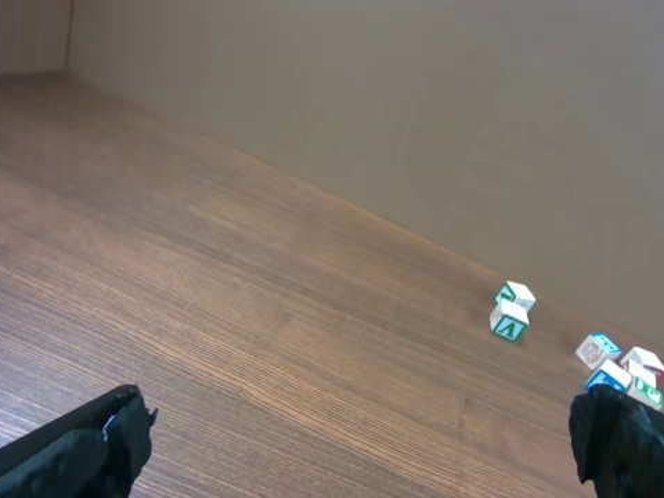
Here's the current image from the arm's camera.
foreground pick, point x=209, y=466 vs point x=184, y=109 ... point x=209, y=466
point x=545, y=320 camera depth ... 55 centimeters
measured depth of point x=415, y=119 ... 57 centimeters
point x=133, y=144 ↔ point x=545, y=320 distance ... 55 centimeters
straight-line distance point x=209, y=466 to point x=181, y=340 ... 10 centimeters
